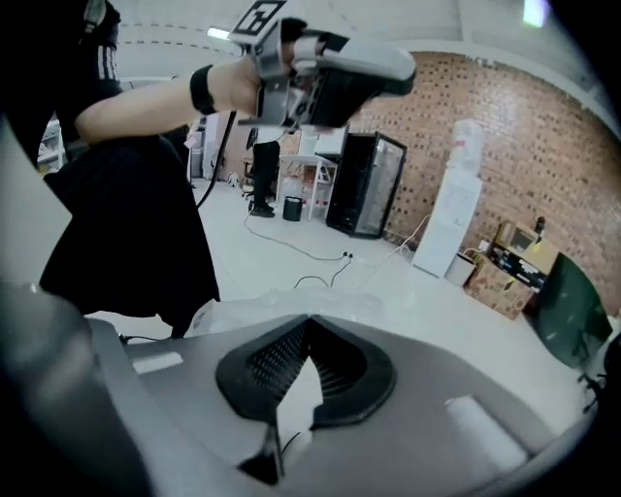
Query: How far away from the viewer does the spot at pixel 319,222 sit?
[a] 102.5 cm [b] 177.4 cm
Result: [b]
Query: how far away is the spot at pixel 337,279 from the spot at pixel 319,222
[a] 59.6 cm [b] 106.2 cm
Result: [b]
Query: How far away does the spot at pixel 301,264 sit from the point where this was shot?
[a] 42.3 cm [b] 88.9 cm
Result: [b]
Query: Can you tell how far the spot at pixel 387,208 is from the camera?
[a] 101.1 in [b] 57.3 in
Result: [b]
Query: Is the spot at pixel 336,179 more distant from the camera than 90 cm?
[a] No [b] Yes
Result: [b]
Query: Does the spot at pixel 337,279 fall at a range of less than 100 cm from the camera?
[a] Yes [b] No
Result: [a]
